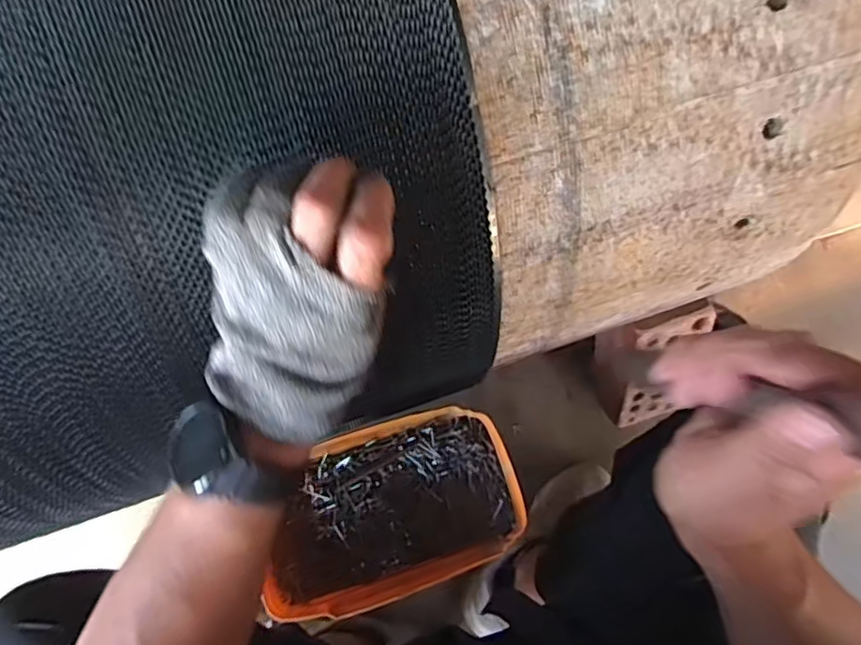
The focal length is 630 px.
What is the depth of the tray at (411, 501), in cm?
51.8
